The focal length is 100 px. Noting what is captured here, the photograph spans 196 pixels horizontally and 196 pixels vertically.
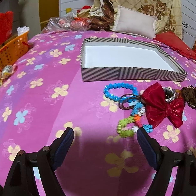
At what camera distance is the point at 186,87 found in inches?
6.93

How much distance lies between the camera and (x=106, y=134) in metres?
0.139

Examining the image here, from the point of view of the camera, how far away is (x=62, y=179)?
0.093 meters

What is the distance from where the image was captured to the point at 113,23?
0.698 meters

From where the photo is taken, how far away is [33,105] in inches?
6.83

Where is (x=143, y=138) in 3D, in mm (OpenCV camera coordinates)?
(47, 42, 87)

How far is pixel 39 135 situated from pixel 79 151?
7.5cm

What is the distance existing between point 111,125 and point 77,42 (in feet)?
1.352

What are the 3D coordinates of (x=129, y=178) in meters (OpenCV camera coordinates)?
(0.042, 0.110, 0.094)

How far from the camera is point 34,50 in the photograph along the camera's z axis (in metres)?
0.395

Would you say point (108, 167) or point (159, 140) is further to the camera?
point (159, 140)

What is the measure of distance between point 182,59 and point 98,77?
58.3cm

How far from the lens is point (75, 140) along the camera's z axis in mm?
132

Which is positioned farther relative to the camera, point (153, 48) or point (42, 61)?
point (153, 48)

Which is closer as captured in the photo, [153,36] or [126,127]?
[126,127]

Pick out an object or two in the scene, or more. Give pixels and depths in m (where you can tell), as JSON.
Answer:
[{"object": "pink flowered bedspread", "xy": [42, 94], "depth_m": 0.192}, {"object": "orange basket", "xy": [7, 51]}, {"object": "blue bead bracelet", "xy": [118, 90]}, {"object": "striped box", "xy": [130, 74], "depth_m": 0.203}]

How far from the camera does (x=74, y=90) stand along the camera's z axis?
0.197m

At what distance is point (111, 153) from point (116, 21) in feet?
3.231
